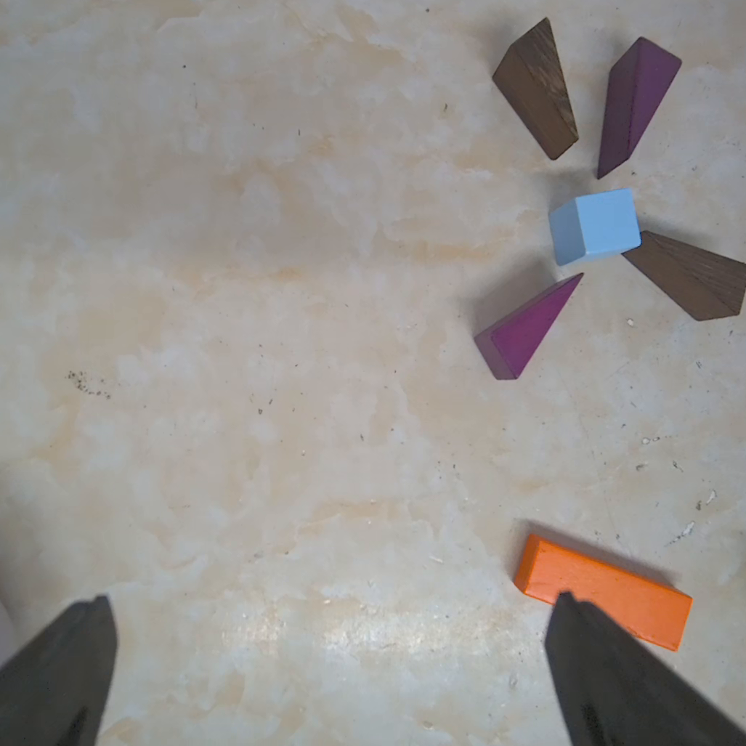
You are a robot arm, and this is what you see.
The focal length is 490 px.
The left/right gap between the gripper fingers and the orange bar at (x=646, y=606) measures 0.17 m to the right.
Aligning the TCP with the light-blue cube at (x=593, y=225) requires a shift to the right.
For the jaws to point directly at the light-blue cube at (x=593, y=225), the camera frame direction is up.
The gripper's remaining advance to be level with the orange bar at (x=646, y=606) is 0.11 m.
For the fingertips to be even with the light-blue cube at (x=593, y=225), the arm must advance 0.19 m.
